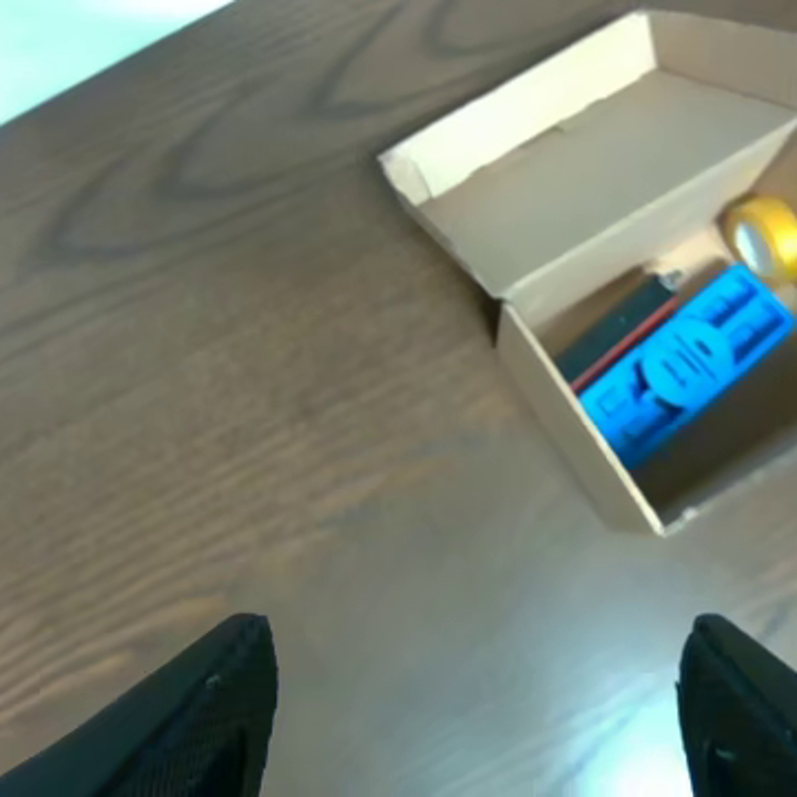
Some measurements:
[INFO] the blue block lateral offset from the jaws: right 122 mm
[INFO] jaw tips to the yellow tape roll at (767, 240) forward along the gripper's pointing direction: 353 mm
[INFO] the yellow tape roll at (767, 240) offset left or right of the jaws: right 175 mm
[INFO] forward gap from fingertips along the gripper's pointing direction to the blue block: 319 mm
